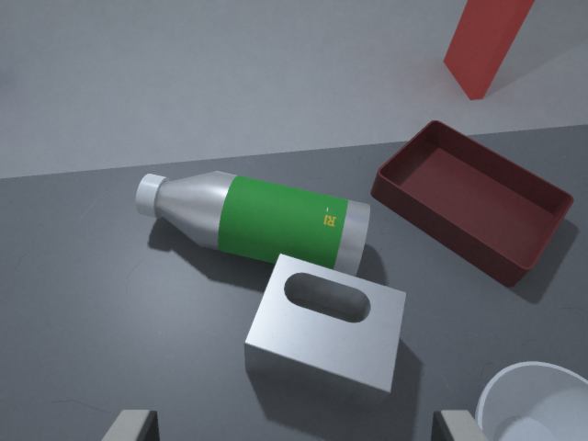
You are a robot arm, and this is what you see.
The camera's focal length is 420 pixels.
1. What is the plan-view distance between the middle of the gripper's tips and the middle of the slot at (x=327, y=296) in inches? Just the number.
3.4
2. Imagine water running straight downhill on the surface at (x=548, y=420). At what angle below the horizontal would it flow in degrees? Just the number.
42
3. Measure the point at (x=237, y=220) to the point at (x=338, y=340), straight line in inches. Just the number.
3.8
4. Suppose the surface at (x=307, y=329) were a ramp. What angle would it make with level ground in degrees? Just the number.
0
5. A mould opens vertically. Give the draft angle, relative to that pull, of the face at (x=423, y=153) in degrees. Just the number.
90
